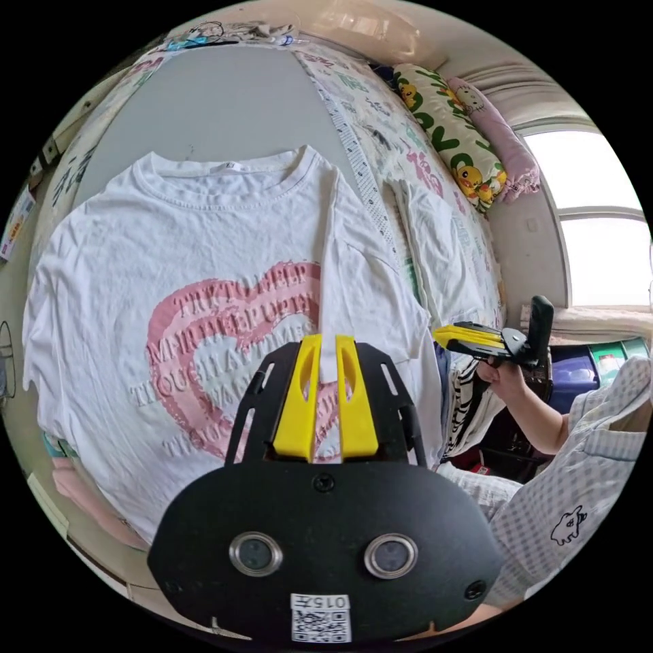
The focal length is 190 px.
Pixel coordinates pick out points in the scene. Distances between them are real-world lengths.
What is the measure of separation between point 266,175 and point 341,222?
13.9 centimetres

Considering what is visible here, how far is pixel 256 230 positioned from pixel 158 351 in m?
0.186

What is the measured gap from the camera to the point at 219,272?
0.195 metres

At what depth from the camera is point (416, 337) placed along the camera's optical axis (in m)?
0.371

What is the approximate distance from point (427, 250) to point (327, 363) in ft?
1.193

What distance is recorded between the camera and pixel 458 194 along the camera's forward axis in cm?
70.0

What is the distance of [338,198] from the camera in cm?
27.1

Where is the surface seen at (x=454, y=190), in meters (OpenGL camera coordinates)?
(0.620, 0.706, -0.663)

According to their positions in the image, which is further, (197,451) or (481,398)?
(481,398)

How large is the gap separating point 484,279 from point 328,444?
42.47 inches

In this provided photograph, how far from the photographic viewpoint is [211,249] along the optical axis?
18.9 cm

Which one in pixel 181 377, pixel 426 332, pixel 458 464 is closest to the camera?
pixel 181 377

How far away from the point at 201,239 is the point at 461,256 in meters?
0.660

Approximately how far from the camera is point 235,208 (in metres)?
0.198

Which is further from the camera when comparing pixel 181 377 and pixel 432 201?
pixel 432 201

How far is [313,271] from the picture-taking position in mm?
256

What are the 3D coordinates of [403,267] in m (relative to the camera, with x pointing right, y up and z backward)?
(0.160, 0.141, -0.383)

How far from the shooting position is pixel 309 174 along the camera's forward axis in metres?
0.243

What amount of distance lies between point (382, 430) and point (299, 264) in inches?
8.99

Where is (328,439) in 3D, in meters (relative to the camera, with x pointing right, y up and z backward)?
(-0.001, -0.163, -0.266)

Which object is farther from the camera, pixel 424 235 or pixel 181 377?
pixel 424 235

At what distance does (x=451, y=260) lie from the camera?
432mm

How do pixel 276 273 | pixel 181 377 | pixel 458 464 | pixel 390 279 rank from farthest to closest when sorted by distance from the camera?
pixel 458 464
pixel 390 279
pixel 276 273
pixel 181 377
